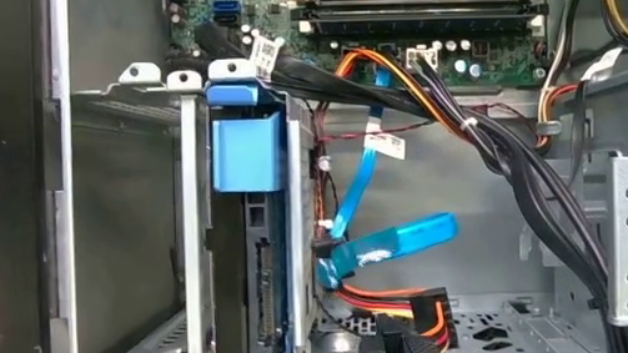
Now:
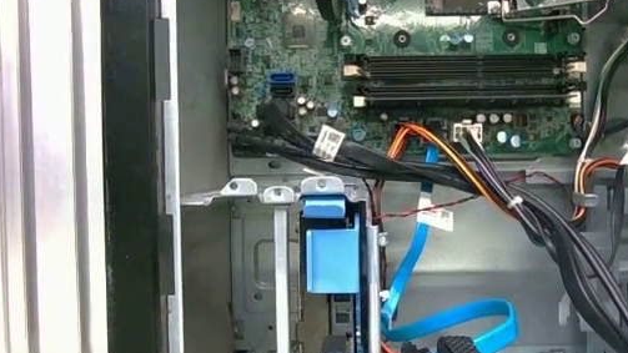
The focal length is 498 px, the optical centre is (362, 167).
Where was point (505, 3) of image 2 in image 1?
out of view
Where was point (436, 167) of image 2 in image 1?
[386, 90]
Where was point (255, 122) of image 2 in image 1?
[196, 52]
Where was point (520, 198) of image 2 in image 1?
[474, 120]
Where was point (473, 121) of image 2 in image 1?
[428, 47]
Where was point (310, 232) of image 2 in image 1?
[217, 122]
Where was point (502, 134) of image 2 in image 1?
[460, 63]
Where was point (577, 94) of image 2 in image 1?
[538, 16]
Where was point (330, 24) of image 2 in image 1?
out of view
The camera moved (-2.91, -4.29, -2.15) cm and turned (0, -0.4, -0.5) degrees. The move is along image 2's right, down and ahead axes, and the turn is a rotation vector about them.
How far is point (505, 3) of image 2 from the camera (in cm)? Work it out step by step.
Match in image 1: out of view, so can't triangulate
Depth ≈ 33.6 cm
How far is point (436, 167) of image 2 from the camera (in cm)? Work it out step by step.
Match in image 1: (386, 90)
Lens distortion: small
With the camera's turn undone = (386, 90) rotated by (0, 0.4, 0.5) degrees = (390, 90)
Shift in y = 90 - 167 = -77 px
Pixels from centre = 90 - 167 = -77 px
Depth = (focal length × move down - pixels from centre × move ahead) / shift = (498 × (-4.29) - (-77) × (-2.15)) / (-77) = (-2136.42 - 165.55) / (-77) = -2301.97 / (-77) = 29.9 cm
